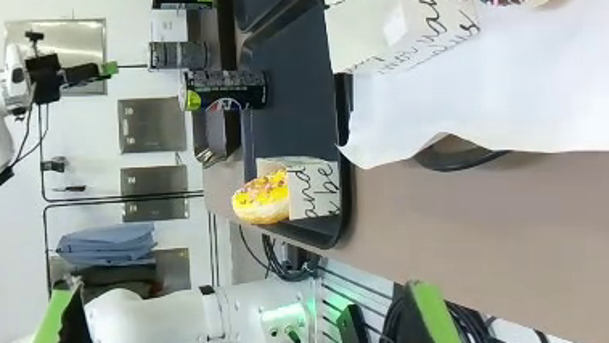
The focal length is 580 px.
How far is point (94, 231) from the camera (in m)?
3.74
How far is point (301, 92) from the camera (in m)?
0.66
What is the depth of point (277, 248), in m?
1.06
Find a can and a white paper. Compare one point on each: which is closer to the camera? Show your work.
Can: at (203, 89), depth ≈ 75.3 cm
White paper: at (559, 76), depth ≈ 26.5 cm
Compare the depths: 26.5 < 75.3
Closer to the camera: white paper
